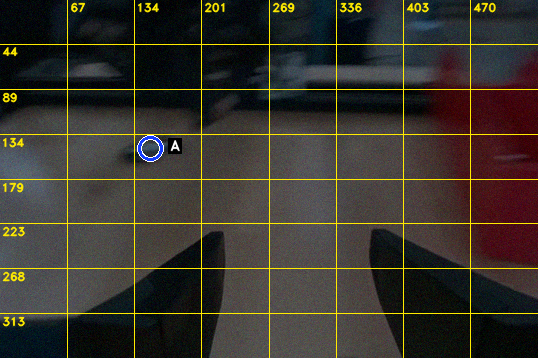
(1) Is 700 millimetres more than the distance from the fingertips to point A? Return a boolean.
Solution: True
